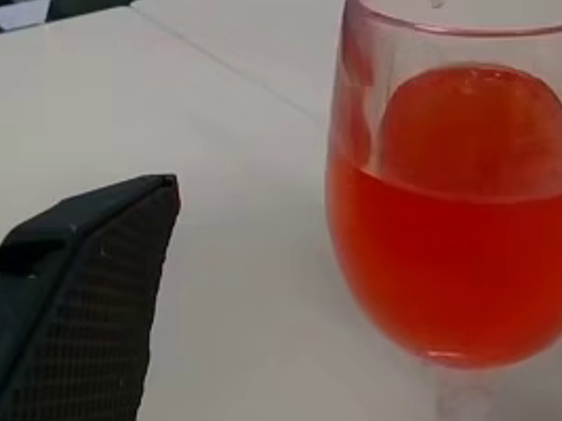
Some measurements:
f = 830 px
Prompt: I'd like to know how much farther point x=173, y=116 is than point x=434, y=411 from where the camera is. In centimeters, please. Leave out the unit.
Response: 22.2

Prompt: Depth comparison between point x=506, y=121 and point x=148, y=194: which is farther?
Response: point x=506, y=121

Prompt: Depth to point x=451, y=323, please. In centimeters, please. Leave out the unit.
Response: 18.3

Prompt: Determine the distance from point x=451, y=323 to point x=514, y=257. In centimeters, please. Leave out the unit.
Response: 2.1

